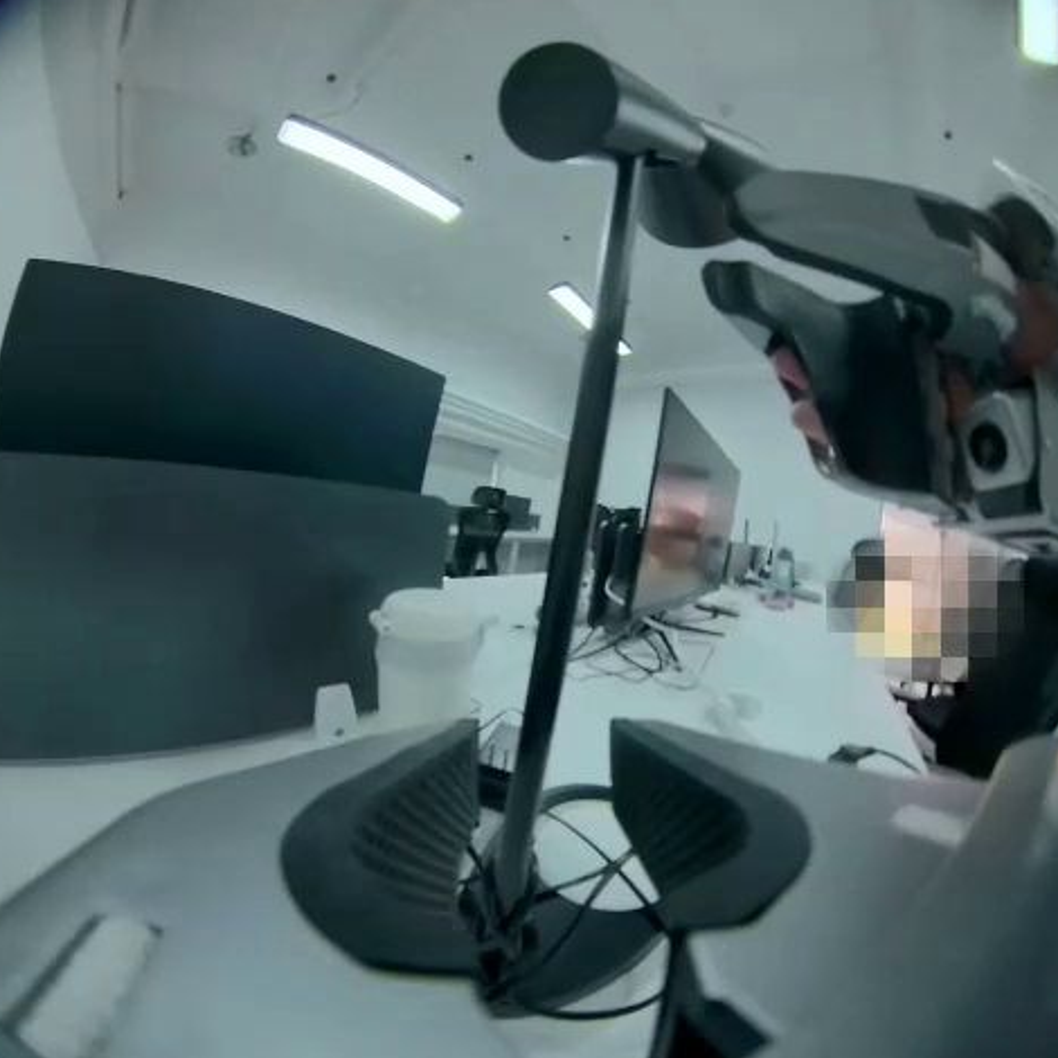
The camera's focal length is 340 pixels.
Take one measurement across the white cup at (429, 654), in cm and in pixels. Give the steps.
Physical size ~ 7.8 cm
Edge pixels: (376, 660), (481, 650)
Apparent size = sqrt((481 - 376)**2 + (660 - 650)**2) = 105 px
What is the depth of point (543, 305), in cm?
330.4
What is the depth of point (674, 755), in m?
0.069
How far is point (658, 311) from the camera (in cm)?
321.3
